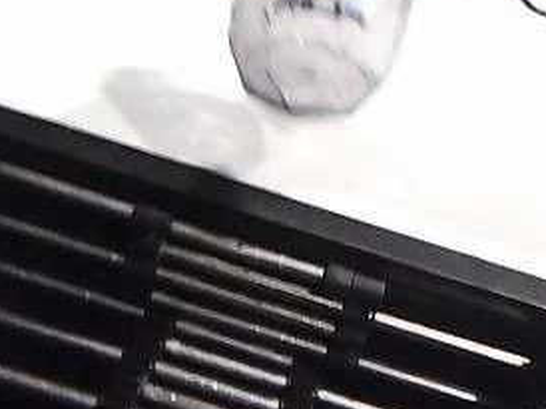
Please identify which of the dark slatted rack near column 172, row 362 and point column 224, row 22 is nearest the camera.
Answer: dark slatted rack near column 172, row 362
For this image, determine the depth of point column 317, row 160. Report lengths in millimeters. Just the number.
Answer: 512
What's the length of the vector from the dark slatted rack near column 172, row 362 to point column 525, row 320 in millimeters? Just the number.
Answer: 176
Please report the distance between the lens and point column 525, row 320. Report lengths in millimeters. Just the number.
Answer: 444
What is the depth value of point column 471, row 42 in millimeters? Just the number.
Answer: 680
Quick check: how far is point column 224, row 22 from point column 176, row 206 in millimeters? Just the number.
Answer: 204
the depth at point column 112, row 128 in millimeters? Just the number.
Answer: 494
